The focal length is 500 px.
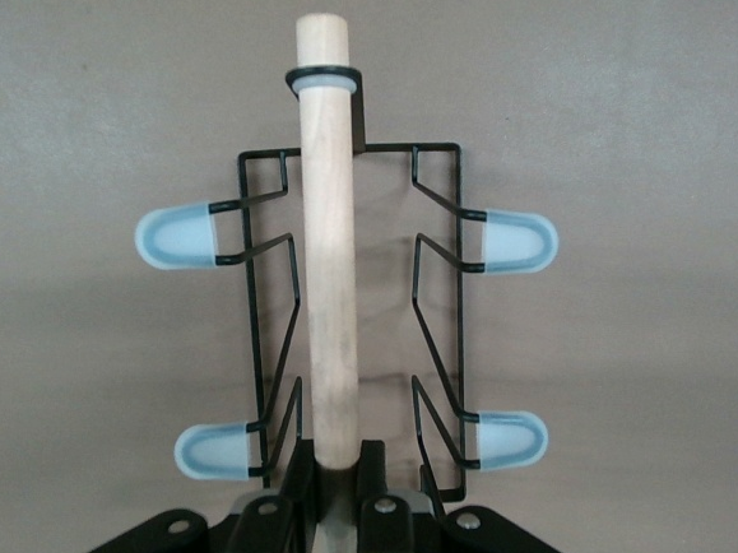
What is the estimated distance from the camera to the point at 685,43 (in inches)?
11.31

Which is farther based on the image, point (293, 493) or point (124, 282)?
point (124, 282)

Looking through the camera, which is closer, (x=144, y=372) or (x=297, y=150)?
(x=297, y=150)

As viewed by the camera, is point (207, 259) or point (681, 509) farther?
point (681, 509)

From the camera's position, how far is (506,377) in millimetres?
317

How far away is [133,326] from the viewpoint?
0.314 metres

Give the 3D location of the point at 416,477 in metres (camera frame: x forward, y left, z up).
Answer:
(0.327, -0.031, -0.134)

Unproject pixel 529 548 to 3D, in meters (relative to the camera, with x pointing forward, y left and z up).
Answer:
(0.099, -0.033, -0.055)

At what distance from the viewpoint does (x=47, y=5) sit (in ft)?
0.941

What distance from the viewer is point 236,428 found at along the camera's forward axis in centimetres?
16.1

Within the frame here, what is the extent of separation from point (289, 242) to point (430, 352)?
0.367 ft

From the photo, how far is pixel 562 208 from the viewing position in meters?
0.301

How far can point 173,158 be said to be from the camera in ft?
0.980

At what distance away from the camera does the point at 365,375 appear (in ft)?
1.041

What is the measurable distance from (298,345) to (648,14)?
287 millimetres

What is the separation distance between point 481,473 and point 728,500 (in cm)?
16.9

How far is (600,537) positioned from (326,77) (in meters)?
0.352
